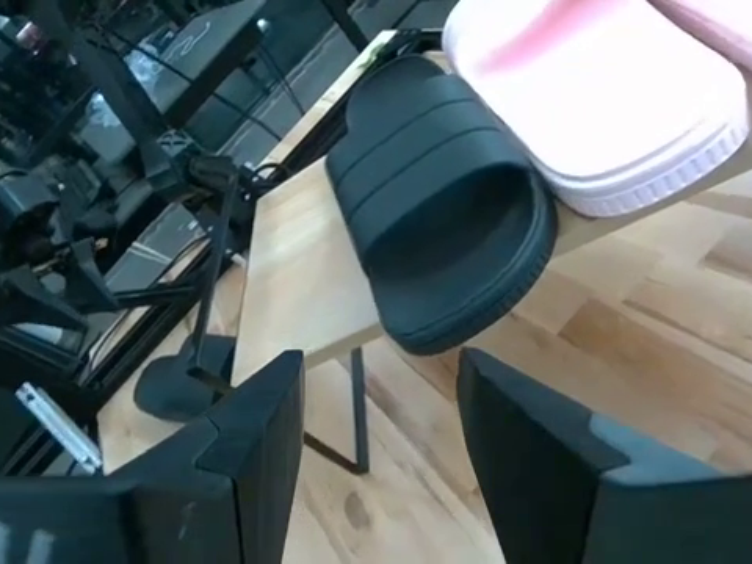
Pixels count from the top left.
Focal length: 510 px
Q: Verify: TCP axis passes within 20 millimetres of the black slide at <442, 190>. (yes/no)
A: No
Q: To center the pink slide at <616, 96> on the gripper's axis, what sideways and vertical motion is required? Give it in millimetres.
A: Move the gripper 109 millimetres to the right and 55 millimetres up.
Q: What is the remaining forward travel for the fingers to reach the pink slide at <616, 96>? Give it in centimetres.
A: About 13.7 centimetres along the axis.
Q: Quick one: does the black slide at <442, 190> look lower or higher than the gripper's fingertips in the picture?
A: In the picture, the black slide at <442, 190> appears higher than the gripper's fingertips.
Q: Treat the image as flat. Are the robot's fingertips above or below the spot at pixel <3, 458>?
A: In the image, the robot's fingertips are above the spot at pixel <3, 458>.
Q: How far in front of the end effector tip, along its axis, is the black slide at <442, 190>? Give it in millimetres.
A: About 133 millimetres along the axis.
